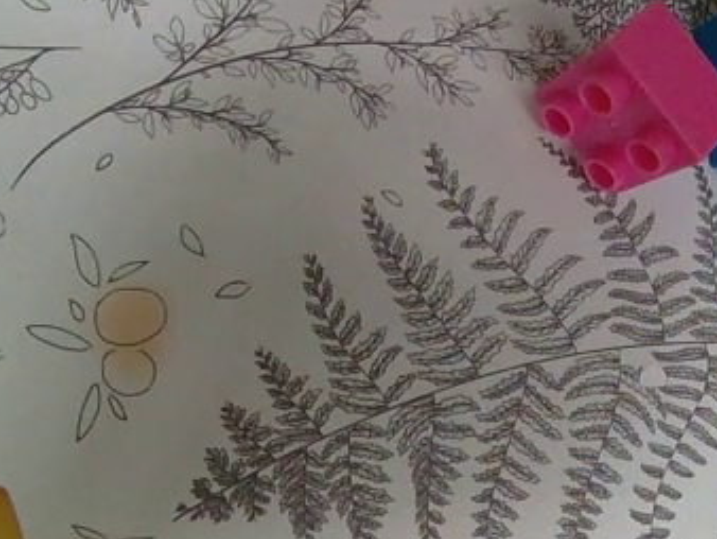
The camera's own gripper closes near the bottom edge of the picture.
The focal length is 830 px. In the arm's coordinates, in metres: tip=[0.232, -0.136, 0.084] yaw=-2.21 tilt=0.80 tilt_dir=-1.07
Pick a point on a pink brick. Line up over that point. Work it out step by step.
Pink brick: at (645, 98)
Going straight down, the gripper lands at: (283, 487)
Error right in the picture: about 0.066 m
Error up in the picture: about 0.075 m
Picture right, in the arm's axes = (cos(yaw), sin(yaw)) = (cos(-2.21), sin(-2.21)) = (-0.597, -0.803)
Picture up, in the arm's axes = (-sin(yaw), cos(yaw)) = (0.803, -0.597)
Move = error right * picture right + error up * picture up = 0.066 * (-0.597, -0.803) + 0.075 * (0.803, -0.597) = (0.021, -0.098) m
New position = tip + move = (0.232, -0.136) + (0.021, -0.098) = (0.253, -0.234) m
Distance to move = sqrt(0.021^2 + (-0.098)^2) = 0.100 m
Already lined up (within 0.02 m)? 0.100 >= 0.02, so no
